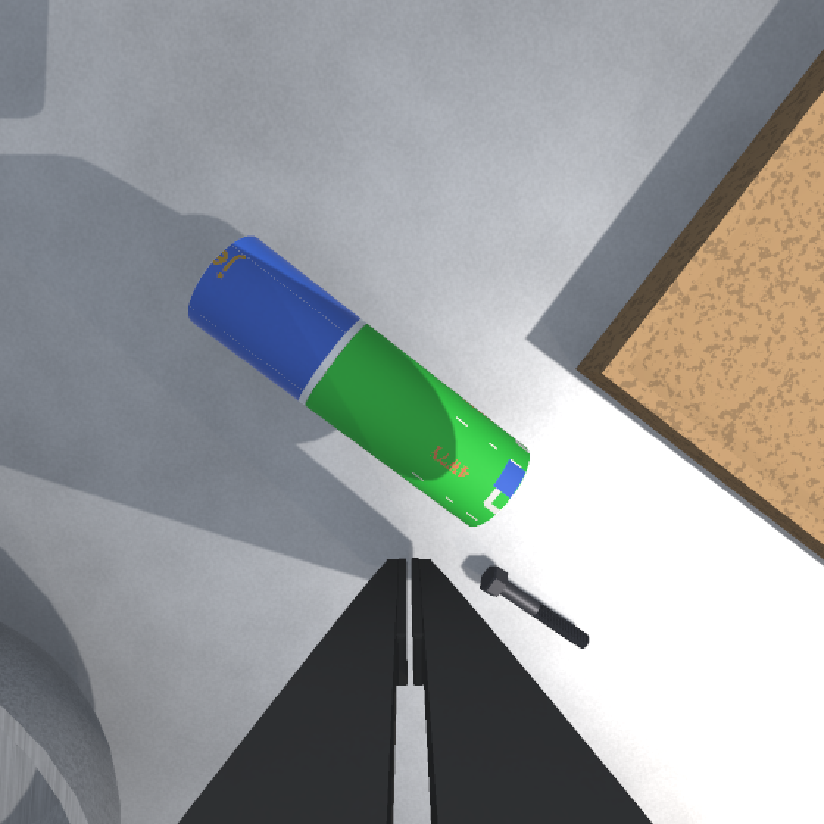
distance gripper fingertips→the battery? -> 5.3 cm.
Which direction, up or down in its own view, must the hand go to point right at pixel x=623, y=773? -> Down.
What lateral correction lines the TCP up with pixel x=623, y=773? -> 5.8 cm right.
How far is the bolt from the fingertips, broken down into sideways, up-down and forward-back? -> 3.0 cm right, 0.7 cm down and 0.1 cm back.
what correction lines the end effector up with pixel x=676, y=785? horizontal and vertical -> 7.3 cm right and 6.4 cm down.
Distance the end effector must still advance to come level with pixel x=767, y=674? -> 0.5 cm.
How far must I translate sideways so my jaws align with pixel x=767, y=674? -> 9.4 cm right.
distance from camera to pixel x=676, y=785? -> 12.2 cm.
